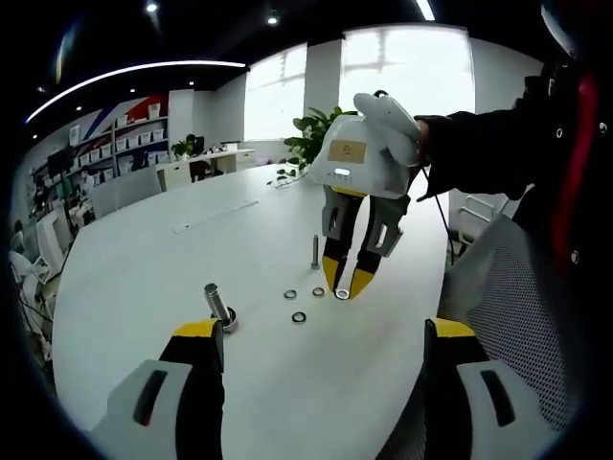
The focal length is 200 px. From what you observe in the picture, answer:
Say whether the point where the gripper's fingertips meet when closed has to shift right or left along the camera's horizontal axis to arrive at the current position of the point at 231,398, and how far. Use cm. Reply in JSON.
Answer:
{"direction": "left", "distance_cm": 9.2}

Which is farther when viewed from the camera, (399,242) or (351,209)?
(399,242)

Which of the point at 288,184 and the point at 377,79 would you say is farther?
the point at 377,79

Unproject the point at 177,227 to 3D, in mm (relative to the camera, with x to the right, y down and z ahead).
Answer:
(-398, -21, 474)

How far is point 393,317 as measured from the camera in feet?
0.821

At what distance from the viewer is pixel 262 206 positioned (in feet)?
2.042

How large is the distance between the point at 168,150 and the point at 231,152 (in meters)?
2.324

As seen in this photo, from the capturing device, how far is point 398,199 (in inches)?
6.91

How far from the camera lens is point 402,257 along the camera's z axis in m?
0.385

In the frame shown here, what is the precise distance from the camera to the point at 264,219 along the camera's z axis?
0.525 m

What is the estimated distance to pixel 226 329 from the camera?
0.696 feet

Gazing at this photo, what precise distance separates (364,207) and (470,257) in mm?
395

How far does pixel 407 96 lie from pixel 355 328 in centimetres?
264.8

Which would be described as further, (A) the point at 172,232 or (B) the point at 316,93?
(B) the point at 316,93

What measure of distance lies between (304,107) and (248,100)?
5.733 feet

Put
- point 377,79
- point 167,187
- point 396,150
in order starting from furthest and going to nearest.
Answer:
point 167,187 > point 377,79 > point 396,150

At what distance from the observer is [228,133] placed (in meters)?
4.208

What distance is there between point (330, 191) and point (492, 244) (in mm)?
277

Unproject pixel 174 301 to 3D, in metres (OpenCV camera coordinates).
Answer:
(-0.224, 0.104, 0.247)

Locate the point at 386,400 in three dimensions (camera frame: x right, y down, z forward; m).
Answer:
(0.070, 0.169, 0.147)

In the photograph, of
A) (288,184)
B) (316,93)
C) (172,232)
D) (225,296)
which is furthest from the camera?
(316,93)

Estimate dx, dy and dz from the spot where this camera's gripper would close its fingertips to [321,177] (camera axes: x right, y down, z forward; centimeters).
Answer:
(-0.1, -9.8, 1.9)

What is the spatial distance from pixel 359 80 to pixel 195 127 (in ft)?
14.934

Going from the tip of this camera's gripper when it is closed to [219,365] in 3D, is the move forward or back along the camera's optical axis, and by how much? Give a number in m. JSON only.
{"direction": "back", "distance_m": 0.043}

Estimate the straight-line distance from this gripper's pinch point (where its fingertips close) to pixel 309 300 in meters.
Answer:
0.170

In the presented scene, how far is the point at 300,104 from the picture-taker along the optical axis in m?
2.889

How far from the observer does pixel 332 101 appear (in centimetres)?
246.2
